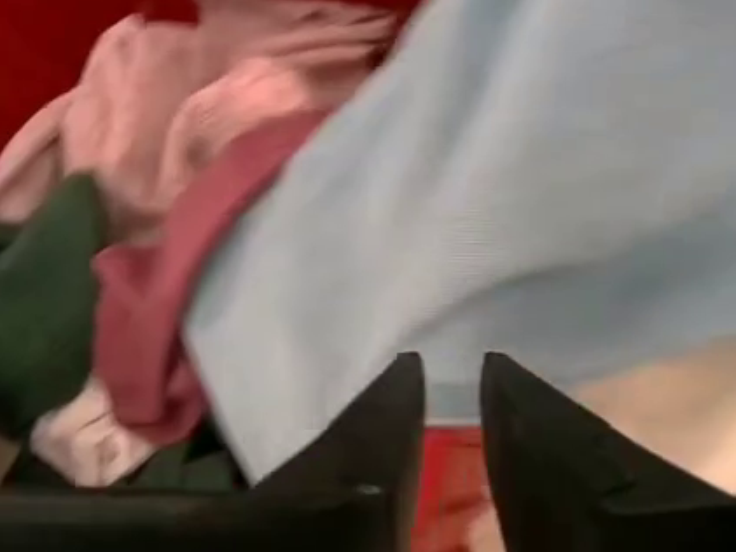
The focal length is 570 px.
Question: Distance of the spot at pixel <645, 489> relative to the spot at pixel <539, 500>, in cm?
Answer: 1.6cm

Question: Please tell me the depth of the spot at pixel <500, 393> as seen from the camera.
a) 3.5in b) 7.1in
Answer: a

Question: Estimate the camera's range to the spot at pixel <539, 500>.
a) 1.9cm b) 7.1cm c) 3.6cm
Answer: b

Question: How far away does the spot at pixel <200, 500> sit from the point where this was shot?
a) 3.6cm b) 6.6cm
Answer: a

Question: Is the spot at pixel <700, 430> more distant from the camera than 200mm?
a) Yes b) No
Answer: a

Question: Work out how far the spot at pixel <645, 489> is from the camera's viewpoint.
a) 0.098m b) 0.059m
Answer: b

